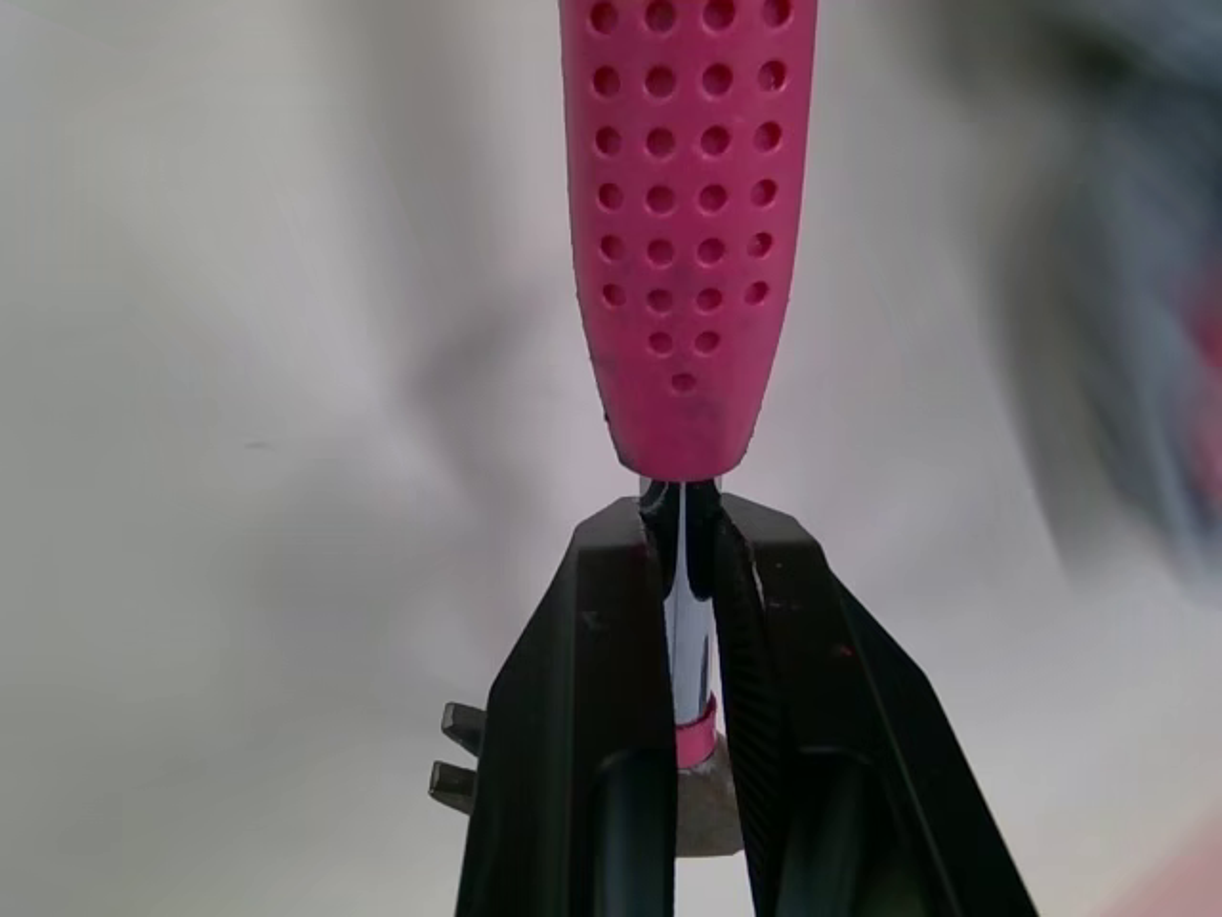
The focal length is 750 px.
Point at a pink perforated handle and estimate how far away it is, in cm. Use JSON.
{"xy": [684, 90], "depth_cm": 6.1}
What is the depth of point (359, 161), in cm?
9.7
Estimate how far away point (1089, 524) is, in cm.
16.5
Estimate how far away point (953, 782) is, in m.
0.058
